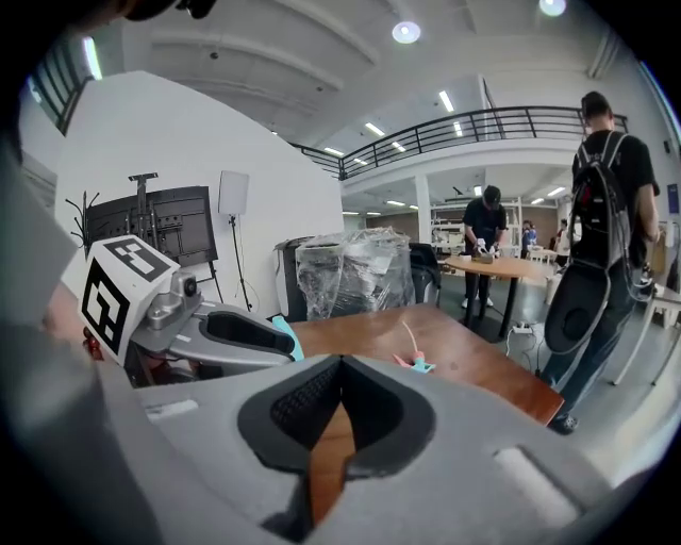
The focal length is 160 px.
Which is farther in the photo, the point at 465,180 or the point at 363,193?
the point at 363,193

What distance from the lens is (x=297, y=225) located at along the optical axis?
1988 millimetres

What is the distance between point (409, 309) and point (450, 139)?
13.736 ft

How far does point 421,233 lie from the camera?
3476mm

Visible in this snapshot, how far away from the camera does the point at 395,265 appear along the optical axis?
821 millimetres

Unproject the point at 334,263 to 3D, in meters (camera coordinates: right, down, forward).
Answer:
(-0.034, -0.043, 0.702)

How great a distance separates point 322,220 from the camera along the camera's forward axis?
2.370 metres

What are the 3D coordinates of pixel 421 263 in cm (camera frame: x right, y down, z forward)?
(78.8, -9.8, 149.8)

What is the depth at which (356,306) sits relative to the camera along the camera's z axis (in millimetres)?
772

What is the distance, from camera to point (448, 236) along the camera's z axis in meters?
3.396

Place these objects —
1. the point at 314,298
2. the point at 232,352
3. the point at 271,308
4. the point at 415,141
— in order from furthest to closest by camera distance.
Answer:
1. the point at 415,141
2. the point at 271,308
3. the point at 314,298
4. the point at 232,352

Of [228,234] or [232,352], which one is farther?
[228,234]

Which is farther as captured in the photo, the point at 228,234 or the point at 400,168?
the point at 400,168

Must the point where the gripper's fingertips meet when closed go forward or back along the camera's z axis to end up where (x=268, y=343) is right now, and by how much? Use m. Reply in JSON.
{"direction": "forward", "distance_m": 0.049}

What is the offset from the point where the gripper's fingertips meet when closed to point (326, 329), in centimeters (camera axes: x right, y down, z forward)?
(-4.9, 14.3, 43.5)

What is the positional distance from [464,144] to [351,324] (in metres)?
3.996

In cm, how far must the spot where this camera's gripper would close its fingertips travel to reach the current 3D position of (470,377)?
37.4

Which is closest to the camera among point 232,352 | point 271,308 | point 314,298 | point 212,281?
point 232,352

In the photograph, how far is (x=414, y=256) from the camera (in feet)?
4.940

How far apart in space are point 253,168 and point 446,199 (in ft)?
15.410

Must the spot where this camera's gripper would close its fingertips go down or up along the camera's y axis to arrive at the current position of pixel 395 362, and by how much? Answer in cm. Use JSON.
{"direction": "down", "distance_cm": 16.8}

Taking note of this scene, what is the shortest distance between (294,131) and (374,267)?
486.4cm

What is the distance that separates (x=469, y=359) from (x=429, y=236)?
3640mm

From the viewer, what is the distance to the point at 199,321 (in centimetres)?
11.1

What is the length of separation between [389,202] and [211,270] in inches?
191.82

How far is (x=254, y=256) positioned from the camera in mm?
1562

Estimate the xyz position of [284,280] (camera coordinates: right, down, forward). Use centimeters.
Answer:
(-58.3, 7.2, 157.1)
